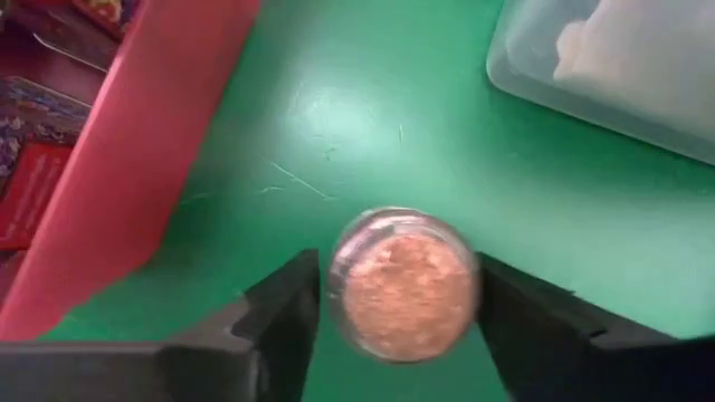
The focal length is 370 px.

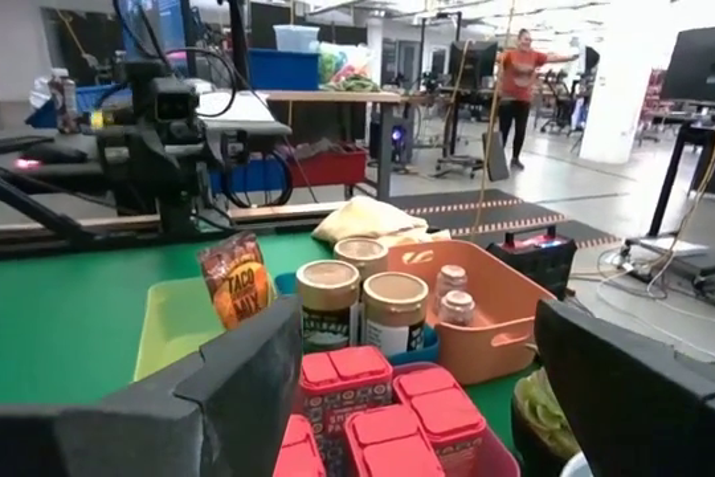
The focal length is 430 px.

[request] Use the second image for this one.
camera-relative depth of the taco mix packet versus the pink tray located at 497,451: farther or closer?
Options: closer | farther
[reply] farther
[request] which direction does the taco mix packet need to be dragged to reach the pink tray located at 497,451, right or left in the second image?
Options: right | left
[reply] right
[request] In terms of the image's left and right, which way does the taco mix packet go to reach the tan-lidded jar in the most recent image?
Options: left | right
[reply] right
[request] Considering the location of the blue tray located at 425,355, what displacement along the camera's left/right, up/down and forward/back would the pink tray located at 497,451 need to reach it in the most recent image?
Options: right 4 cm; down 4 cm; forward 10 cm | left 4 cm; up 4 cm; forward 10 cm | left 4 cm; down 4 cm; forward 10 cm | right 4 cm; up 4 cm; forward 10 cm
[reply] left 4 cm; up 4 cm; forward 10 cm
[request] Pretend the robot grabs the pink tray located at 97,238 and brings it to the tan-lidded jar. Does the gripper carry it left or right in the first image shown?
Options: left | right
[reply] right
